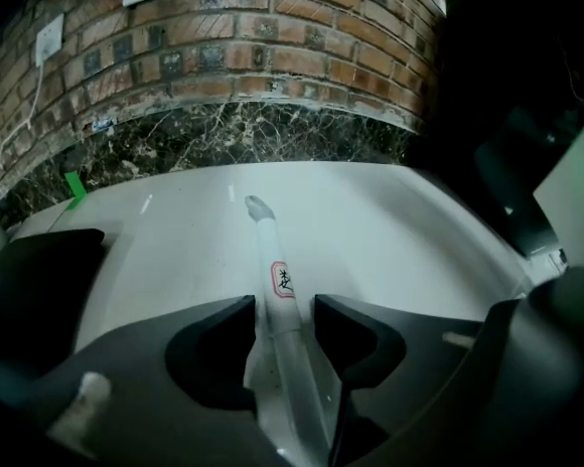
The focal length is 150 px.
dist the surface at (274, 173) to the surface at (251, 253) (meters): 0.186
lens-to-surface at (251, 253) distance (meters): 0.149
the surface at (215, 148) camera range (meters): 0.255
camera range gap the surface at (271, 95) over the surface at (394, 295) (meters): 0.104
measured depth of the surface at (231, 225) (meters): 0.168
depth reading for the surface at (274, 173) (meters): 0.276
